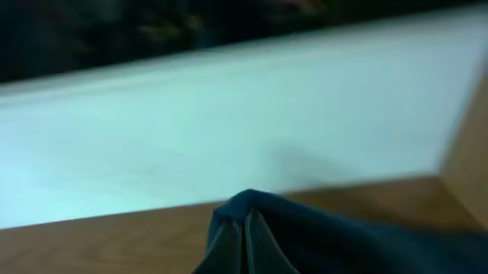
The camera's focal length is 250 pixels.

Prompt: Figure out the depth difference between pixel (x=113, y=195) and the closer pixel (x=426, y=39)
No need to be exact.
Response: ~8 in

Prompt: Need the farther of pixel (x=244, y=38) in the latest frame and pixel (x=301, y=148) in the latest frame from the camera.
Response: pixel (x=301, y=148) in the latest frame

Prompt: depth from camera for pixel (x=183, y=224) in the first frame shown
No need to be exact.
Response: ~25 in

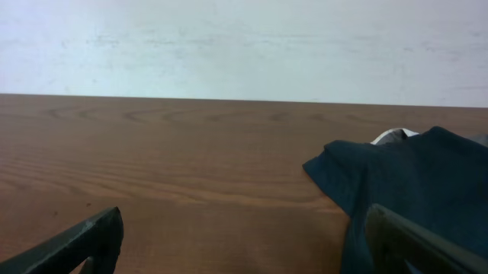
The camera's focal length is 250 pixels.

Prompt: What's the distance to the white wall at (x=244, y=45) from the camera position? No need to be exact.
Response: ~22 in

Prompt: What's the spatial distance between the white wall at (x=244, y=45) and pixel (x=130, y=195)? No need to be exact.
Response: ~15 in

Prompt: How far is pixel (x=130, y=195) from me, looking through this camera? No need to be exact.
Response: ~13 in

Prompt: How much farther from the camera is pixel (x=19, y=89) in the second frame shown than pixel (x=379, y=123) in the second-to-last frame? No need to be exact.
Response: 6 in

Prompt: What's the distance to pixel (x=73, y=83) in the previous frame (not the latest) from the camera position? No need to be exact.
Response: ~18 in

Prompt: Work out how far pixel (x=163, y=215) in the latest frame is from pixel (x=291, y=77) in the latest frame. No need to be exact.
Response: ~16 in

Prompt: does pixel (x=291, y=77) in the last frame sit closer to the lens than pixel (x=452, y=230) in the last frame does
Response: nope

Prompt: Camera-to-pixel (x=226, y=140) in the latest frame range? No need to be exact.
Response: ~18 in

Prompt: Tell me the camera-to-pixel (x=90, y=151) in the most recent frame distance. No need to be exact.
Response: ~17 in

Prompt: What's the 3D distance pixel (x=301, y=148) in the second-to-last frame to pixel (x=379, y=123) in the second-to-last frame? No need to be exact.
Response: ~7 in

